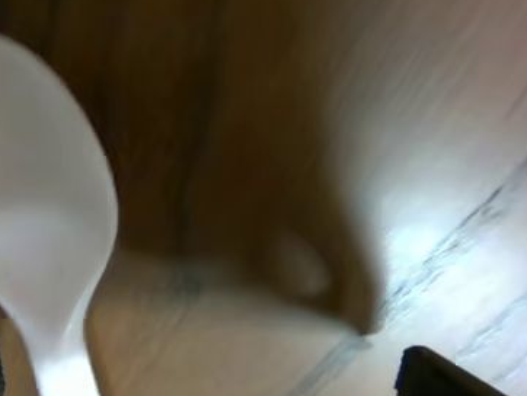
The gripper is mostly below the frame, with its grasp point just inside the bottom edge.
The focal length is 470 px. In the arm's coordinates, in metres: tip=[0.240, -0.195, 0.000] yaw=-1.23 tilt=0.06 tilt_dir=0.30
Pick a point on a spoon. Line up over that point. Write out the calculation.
Spoon: pixel (25, 223)
Where the gripper would land: (194, 340)
Gap right in the picture ~ -0.036 m
Gap up in the picture ~ 0.029 m
Picture right, in the arm's axes = (cos(yaw), sin(yaw)) = (cos(-1.23), sin(-1.23)) = (0.334, -0.942)
Picture up, in the arm's axes = (-sin(yaw), cos(yaw)) = (0.942, 0.334)
Move = gap right * picture right + gap up * picture up = -0.036 * (0.334, -0.942) + 0.029 * (0.942, 0.334) = (0.015, 0.044) m
New position = tip + move = (0.240, -0.195) + (0.015, 0.044) = (0.255, -0.151) m
Distance to move = sqrt(0.015**2 + 0.044**2) = 0.046 m
Lined up already (within 0.02 m)? 0.046 >= 0.02, so no
